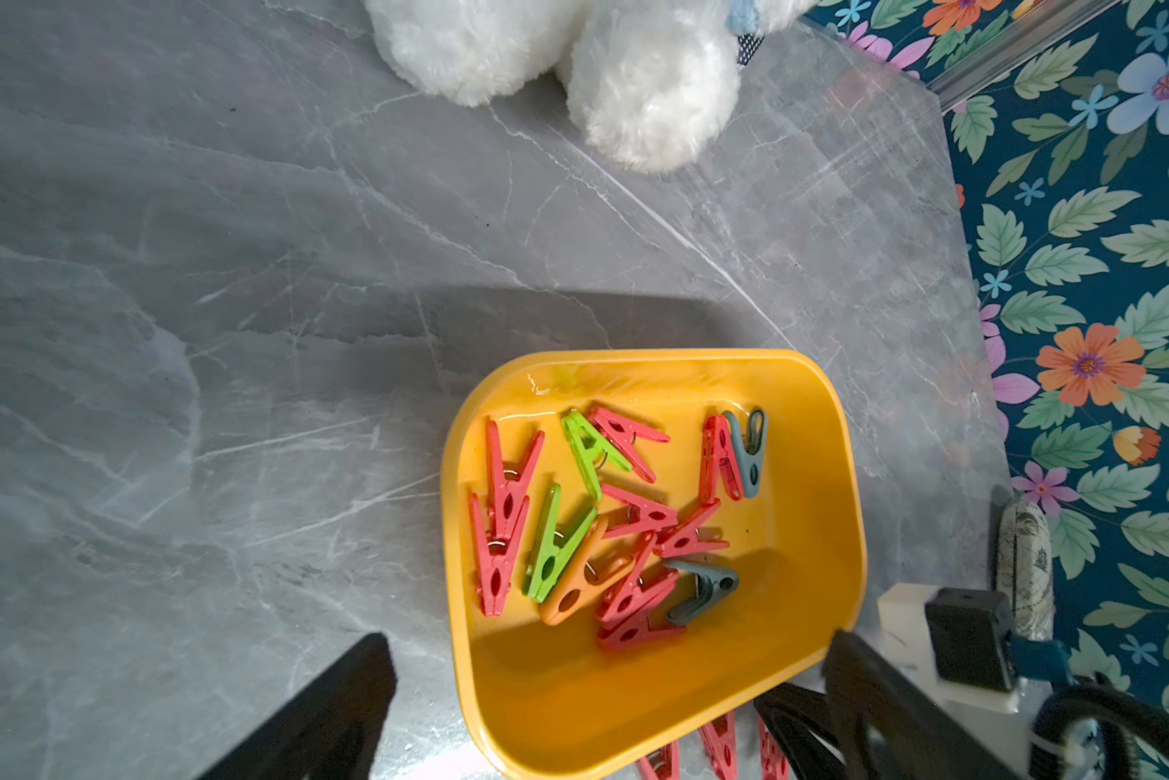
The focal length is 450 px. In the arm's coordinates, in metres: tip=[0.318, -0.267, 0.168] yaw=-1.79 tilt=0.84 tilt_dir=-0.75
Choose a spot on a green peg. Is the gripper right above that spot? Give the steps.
Green peg: pixel (552, 556)
Going straight down, the gripper lands at: (474, 574)
Offset right in the picture: about 0.040 m
Offset up in the picture: about 0.006 m
Picture right, in the arm's axes = (cos(yaw), sin(yaw)) = (cos(-1.79), sin(-1.79)) = (-0.217, -0.976)
Picture up, in the arm's axes = (-sin(yaw), cos(yaw)) = (0.976, -0.217)
Move = offset right * picture right + offset up * picture up = 0.040 * (-0.217, -0.976) + 0.006 * (0.976, -0.217) = (-0.003, -0.040) m
New position = tip + move = (0.318, -0.267) + (-0.003, -0.040) = (0.315, -0.307) m
Distance to move = sqrt((-0.003)^2 + (-0.040)^2) = 0.040 m
Lined up (within 0.02 m)? 0.040 >= 0.02, so no
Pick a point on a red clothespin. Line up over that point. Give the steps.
Red clothespin: pixel (503, 514)
Going straight down, the gripper lands at: (474, 574)
Offset right in the picture: about 0.012 m
Offset up in the picture: about 0.026 m
Picture right, in the arm's axes = (cos(yaw), sin(yaw)) = (cos(-1.79), sin(-1.79)) = (-0.217, -0.976)
Picture up, in the arm's axes = (-sin(yaw), cos(yaw)) = (0.976, -0.217)
Move = offset right * picture right + offset up * picture up = 0.012 * (-0.217, -0.976) + 0.026 * (0.976, -0.217) = (0.023, -0.017) m
New position = tip + move = (0.318, -0.267) + (0.023, -0.017) = (0.341, -0.284) m
Distance to move = sqrt(0.023^2 + (-0.017)^2) = 0.029 m
Lined up before moving (within 0.02 m)? 0.029 >= 0.02, so no
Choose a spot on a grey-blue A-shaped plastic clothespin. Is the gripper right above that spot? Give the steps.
Grey-blue A-shaped plastic clothespin: pixel (716, 578)
Going straight down, the gripper lands at: (474, 574)
Offset right in the picture: about 0.146 m
Offset up in the picture: about -0.011 m
Picture right, in the arm's axes = (cos(yaw), sin(yaw)) = (cos(-1.79), sin(-1.79)) = (-0.217, -0.976)
Picture up, in the arm's axes = (-sin(yaw), cos(yaw)) = (0.976, -0.217)
Move = offset right * picture right + offset up * picture up = 0.146 * (-0.217, -0.976) + (-0.011) * (0.976, -0.217) = (-0.042, -0.140) m
New position = tip + move = (0.318, -0.267) + (-0.042, -0.140) = (0.276, -0.407) m
Distance to move = sqrt((-0.042)^2 + (-0.140)^2) = 0.146 m
Lined up (within 0.02 m)? 0.146 >= 0.02, so no
